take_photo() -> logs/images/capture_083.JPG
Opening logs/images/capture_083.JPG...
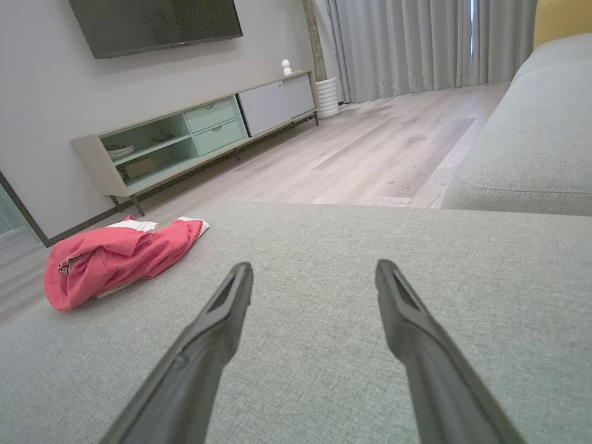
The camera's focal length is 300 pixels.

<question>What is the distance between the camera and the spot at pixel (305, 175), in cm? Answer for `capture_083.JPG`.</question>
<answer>176.7 cm</answer>
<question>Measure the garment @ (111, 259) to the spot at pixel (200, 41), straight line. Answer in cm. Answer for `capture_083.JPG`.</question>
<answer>244.9 cm</answer>
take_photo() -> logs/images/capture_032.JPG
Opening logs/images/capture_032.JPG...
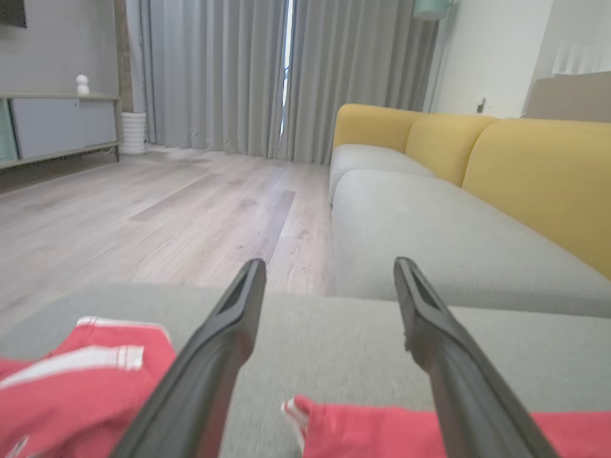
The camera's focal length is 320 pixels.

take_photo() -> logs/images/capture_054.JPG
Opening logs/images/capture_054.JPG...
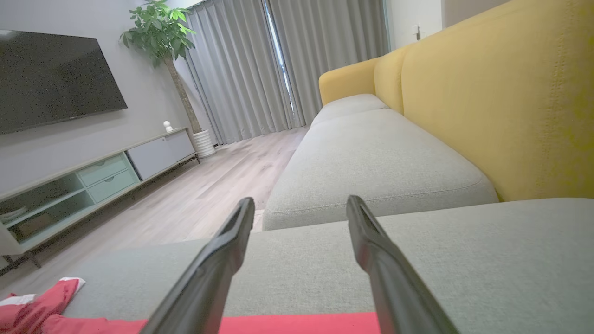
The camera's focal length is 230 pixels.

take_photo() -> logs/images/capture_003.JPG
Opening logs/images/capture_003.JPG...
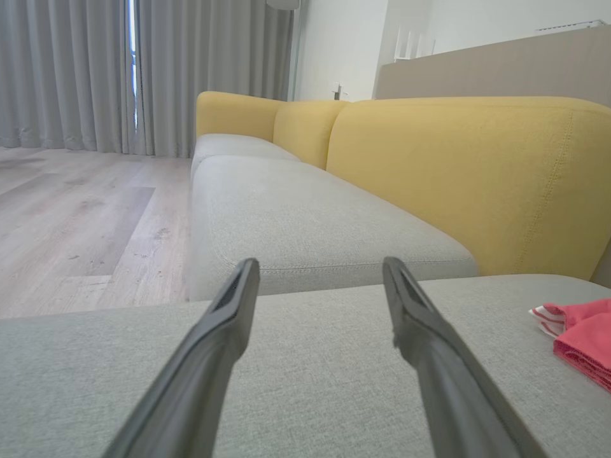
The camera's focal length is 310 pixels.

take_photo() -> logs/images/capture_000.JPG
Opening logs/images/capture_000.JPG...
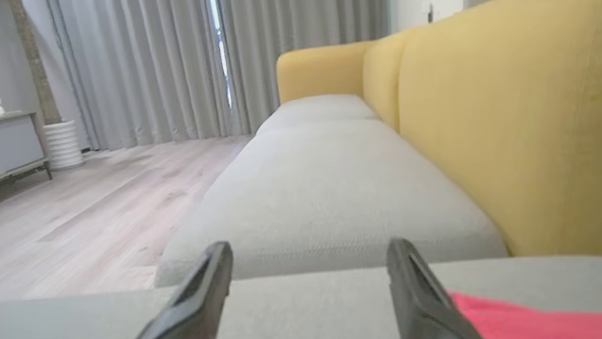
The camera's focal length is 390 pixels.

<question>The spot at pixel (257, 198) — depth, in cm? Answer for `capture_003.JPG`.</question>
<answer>72.3 cm</answer>
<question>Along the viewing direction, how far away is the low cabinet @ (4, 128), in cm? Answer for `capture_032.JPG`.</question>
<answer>166.8 cm</answer>
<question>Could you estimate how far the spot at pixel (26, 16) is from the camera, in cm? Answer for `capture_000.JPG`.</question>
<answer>292.2 cm</answer>
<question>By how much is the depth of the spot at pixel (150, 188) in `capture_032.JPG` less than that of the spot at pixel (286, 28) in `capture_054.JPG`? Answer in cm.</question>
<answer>100.0 cm</answer>
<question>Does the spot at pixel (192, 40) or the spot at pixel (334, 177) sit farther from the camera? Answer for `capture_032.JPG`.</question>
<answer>the spot at pixel (192, 40)</answer>
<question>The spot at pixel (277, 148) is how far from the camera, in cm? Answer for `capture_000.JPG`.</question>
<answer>111.7 cm</answer>
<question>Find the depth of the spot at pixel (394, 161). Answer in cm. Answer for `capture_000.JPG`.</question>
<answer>88.1 cm</answer>
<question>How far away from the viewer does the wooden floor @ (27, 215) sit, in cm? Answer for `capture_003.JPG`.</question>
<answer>138.0 cm</answer>
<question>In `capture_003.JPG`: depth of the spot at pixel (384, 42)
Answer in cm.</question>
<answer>165.2 cm</answer>
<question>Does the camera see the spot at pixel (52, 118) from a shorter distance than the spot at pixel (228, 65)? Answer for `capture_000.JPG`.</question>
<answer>yep</answer>
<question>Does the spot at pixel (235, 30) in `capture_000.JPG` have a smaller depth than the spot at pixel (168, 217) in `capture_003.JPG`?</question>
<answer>nope</answer>
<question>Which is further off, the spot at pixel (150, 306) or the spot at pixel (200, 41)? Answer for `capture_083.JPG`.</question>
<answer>the spot at pixel (200, 41)</answer>
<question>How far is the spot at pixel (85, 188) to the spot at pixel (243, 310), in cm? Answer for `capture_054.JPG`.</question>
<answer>212.9 cm</answer>
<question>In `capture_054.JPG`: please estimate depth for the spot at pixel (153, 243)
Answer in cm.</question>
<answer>130.8 cm</answer>
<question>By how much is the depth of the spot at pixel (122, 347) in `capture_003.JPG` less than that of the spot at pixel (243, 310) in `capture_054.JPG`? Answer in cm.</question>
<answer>3.7 cm</answer>
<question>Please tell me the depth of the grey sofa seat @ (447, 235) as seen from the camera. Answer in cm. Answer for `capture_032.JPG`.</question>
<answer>71.7 cm</answer>
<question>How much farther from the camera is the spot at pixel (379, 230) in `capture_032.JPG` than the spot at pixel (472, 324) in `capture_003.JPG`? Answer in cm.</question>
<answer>47.2 cm</answer>
